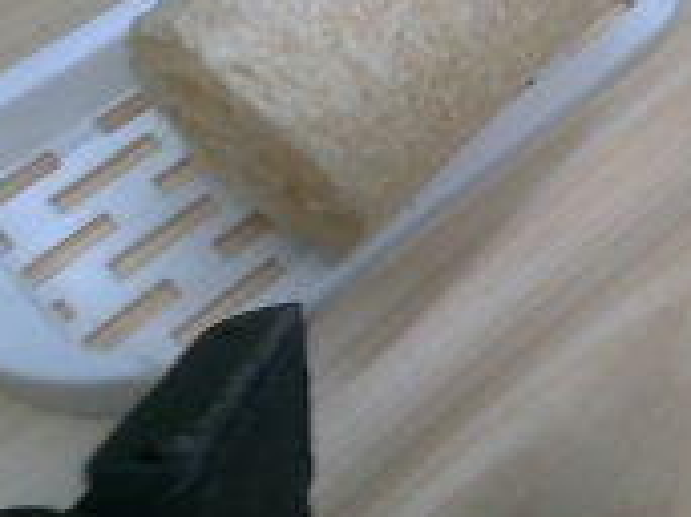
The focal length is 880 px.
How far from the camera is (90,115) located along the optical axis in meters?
0.177

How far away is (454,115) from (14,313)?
0.074 metres

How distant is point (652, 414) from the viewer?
0.143 meters

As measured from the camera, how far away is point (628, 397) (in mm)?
145

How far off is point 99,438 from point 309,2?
0.077 m

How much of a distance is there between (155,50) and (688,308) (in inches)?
3.85

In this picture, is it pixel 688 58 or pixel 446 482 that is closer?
pixel 446 482

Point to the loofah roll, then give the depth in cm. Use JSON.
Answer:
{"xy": [393, 18], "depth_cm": 12.7}

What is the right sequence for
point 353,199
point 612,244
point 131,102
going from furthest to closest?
point 131,102 > point 612,244 > point 353,199

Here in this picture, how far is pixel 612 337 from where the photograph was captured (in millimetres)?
150

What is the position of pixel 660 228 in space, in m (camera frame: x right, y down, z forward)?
(0.060, -0.006, 0.160)

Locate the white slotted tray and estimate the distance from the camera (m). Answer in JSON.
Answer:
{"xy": [38, 321], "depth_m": 0.143}

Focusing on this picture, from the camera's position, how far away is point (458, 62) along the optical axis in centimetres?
13.3

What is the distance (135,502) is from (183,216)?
0.335 feet

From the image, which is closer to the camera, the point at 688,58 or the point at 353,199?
the point at 353,199

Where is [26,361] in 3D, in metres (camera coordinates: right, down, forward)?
(-0.046, 0.016, 0.140)

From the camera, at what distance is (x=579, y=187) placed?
0.542 feet

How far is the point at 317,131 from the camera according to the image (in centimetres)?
12.4

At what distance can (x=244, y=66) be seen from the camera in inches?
4.82
